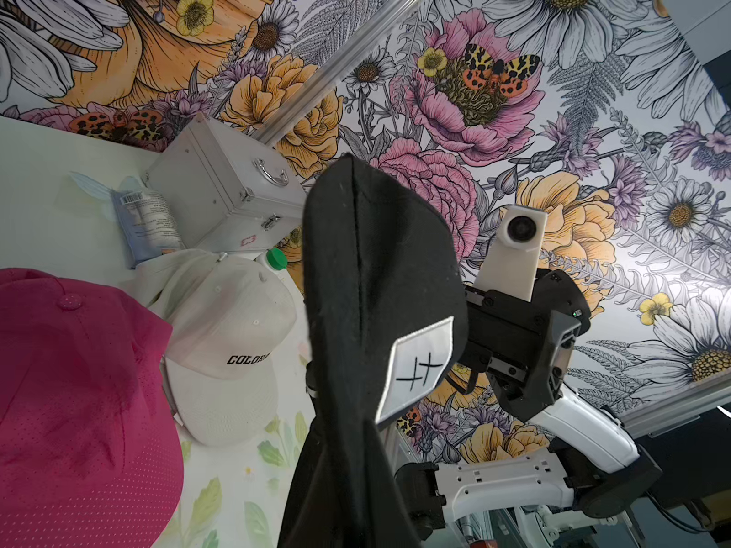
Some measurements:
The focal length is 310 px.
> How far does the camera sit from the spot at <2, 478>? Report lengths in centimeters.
The camera is 20.6 centimeters from the spot at <2, 478>.
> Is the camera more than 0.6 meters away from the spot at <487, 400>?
yep
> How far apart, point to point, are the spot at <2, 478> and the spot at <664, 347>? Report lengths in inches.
About 40.8 inches, straight-line.
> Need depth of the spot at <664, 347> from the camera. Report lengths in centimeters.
Roughly 70.5 centimeters.
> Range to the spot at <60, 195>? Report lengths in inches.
Estimated at 15.2 inches.
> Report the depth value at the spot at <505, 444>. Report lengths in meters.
Estimated at 0.810 meters.
